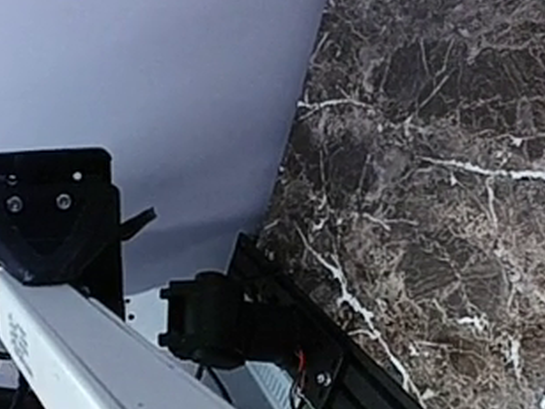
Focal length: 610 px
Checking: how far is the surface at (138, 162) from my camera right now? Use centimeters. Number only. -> 72.7
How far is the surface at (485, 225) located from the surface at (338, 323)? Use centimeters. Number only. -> 20.1
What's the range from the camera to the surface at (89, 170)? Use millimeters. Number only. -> 270
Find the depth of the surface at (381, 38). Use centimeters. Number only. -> 60.9
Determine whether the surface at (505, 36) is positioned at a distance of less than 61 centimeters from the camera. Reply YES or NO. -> YES
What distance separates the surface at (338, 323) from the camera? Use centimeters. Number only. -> 58.9
